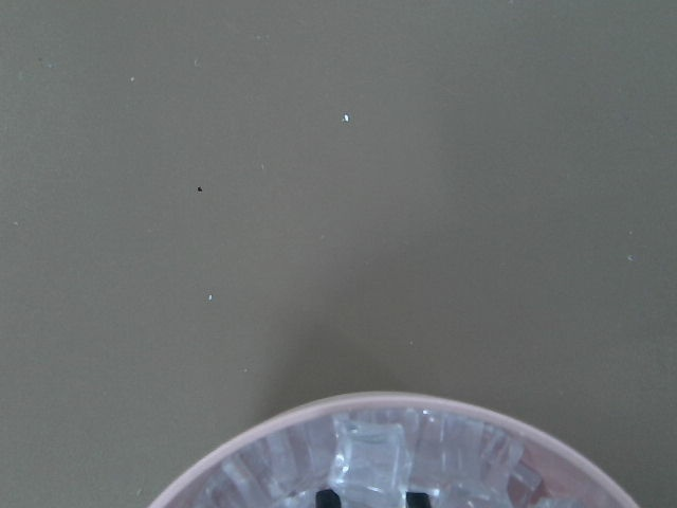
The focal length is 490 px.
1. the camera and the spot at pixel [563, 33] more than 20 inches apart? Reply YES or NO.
NO
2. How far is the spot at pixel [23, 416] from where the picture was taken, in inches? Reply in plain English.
From the viewpoint of this photo, the spot at pixel [23, 416] is 9.5 inches away.
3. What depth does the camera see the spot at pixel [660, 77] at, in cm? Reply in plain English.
The spot at pixel [660, 77] lies at roughly 25.3 centimetres from the camera.
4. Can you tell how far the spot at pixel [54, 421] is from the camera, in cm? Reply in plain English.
The distance between the lens and the spot at pixel [54, 421] is 24.2 centimetres.
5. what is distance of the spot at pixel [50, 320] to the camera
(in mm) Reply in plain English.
Along the camera's viewing axis, the spot at pixel [50, 320] is 243 millimetres out.
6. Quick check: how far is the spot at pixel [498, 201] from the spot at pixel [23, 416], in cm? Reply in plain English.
The distance of the spot at pixel [498, 201] from the spot at pixel [23, 416] is about 26.0 centimetres.
